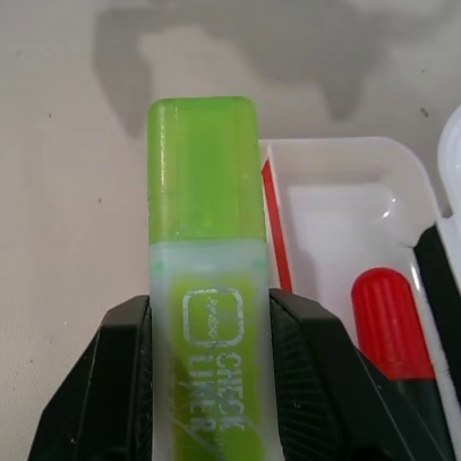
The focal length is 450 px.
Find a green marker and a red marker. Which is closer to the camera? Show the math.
Green marker: pixel (218, 458), depth ≈ 8.1 cm
Red marker: pixel (391, 341), depth ≈ 11.9 cm
Depths: 8.1 < 11.9
Closer: green marker
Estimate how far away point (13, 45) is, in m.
0.177
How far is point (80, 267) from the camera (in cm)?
14.2
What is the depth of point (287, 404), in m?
0.079
